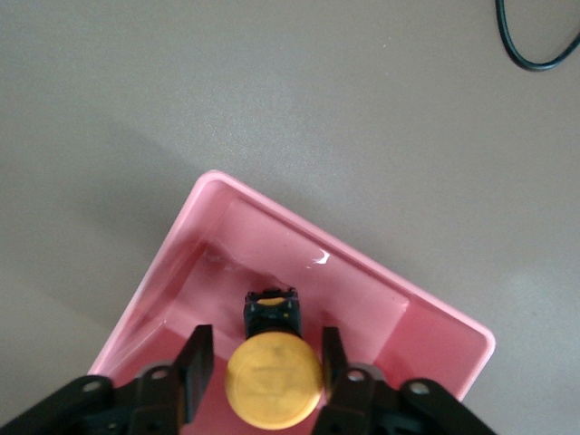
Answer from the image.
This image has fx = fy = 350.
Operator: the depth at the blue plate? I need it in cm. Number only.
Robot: not in frame
Operator: Locate the yellow button with one point.
Robot: (x=272, y=379)
Operator: Of pixel (x=32, y=380) and pixel (x=408, y=290), which one is farther from the camera?
Robot: pixel (x=32, y=380)
